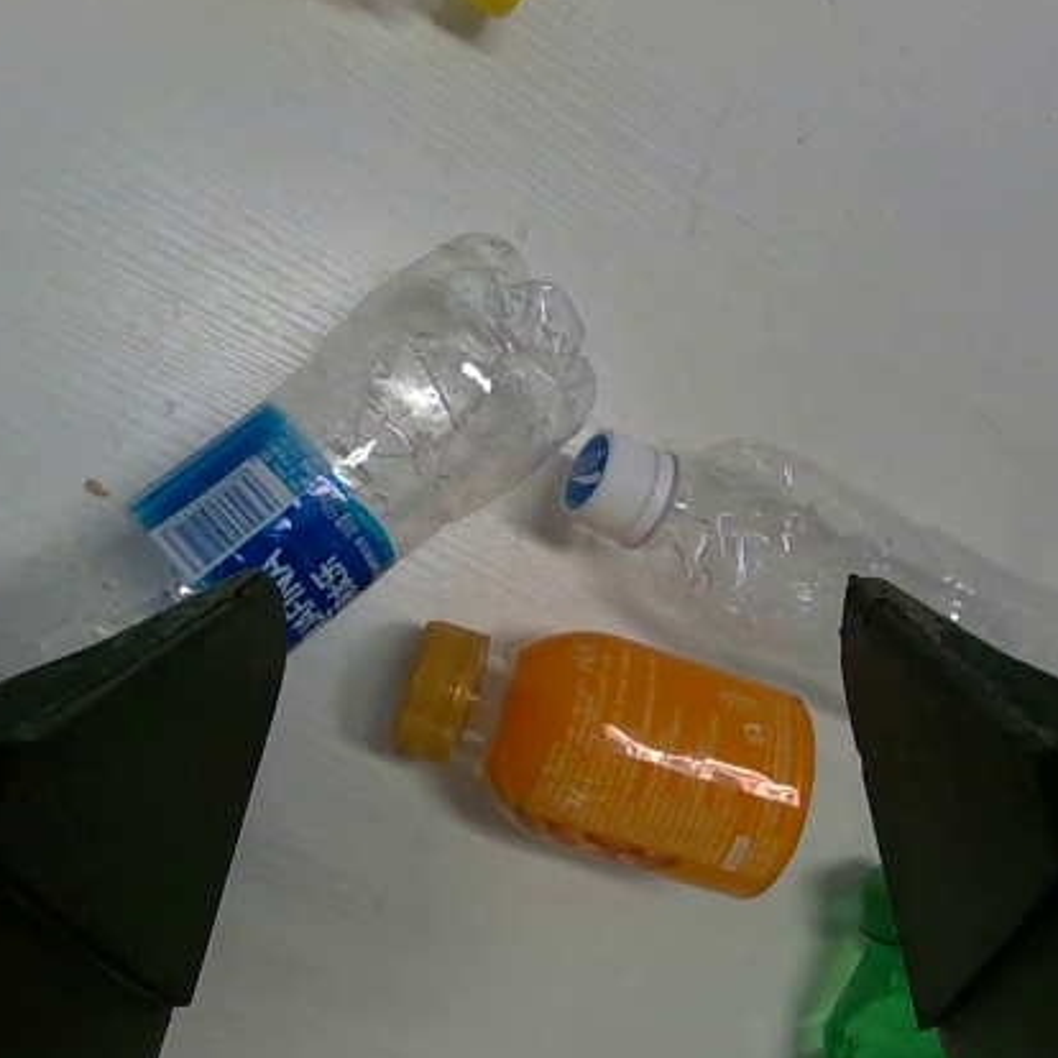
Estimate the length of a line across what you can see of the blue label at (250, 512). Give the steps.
Actual size: about 5.2 cm
Edge pixels: (201, 450), (331, 614)
Size in the image = sqrt((331 - 201)^2 + (614 - 450)^2) = 209 px
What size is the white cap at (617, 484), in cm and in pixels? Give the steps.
Actual size: about 3.2 cm
Edge pixels: (575, 463), (668, 510)
Size in the image = sqrt((668 - 575)^2 + (510 - 463)^2) = 104 px
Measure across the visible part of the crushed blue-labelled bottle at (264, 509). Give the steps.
Actual size: about 5.2 cm
Edge pixels: (212, 443), (343, 607)
Size in the image = sqrt((343 - 212)^2 + (607 - 443)^2) = 210 px
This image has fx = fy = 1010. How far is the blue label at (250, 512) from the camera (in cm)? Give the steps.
Depth = focal length * actual size / size in the image = 1010 * 5.2 / 209 = 25.1 cm
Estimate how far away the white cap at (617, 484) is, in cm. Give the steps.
Depth = focal length * actual size / size in the image = 1010 * 3.2 / 104 = 31.1 cm
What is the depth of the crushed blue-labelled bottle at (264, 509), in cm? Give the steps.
Depth = focal length * actual size / size in the image = 1010 * 5.2 / 210 = 25.0 cm
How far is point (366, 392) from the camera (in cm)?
24.7
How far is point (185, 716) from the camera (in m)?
0.12
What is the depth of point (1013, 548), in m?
0.41
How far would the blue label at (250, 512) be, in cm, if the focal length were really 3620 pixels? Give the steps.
Depth = focal length * actual size / size in the image = 3620 * 5.2 / 209 = 90.1 cm
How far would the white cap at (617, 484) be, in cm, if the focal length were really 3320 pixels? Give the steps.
Depth = focal length * actual size / size in the image = 3320 * 3.2 / 104 = 102.2 cm
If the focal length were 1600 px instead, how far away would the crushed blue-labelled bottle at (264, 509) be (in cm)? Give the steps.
Depth = focal length * actual size / size in the image = 1600 * 5.2 / 210 = 39.6 cm
